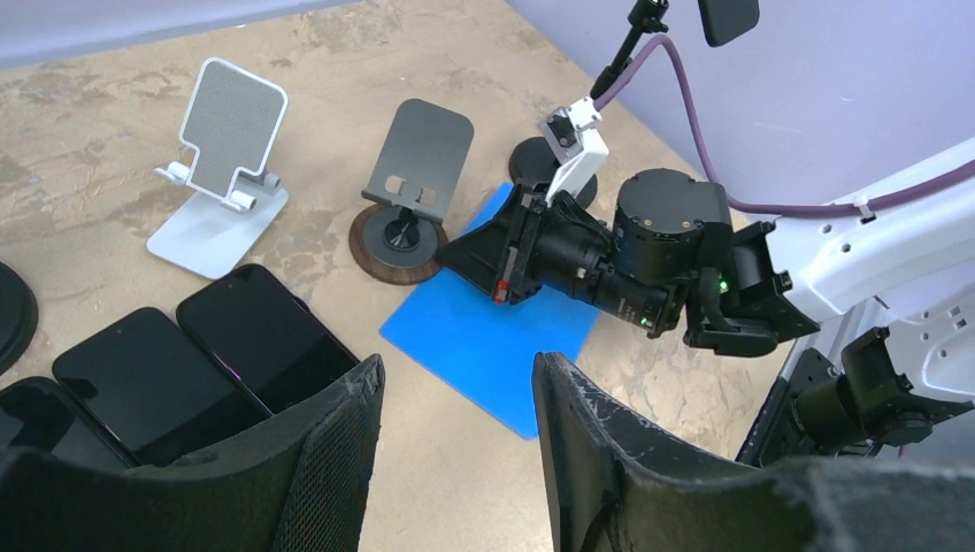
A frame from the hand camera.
Of the right or left border of the picture, which does the black glossy smartphone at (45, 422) sit nearer to?
Answer: left
Is nudging the black glossy smartphone to the right in the camera frame the way to close the gap between it and the gripper?
Answer: yes
Would the dark stand at (18, 304) sit on the right once the photo is rotated through 180 degrees?
Answer: yes
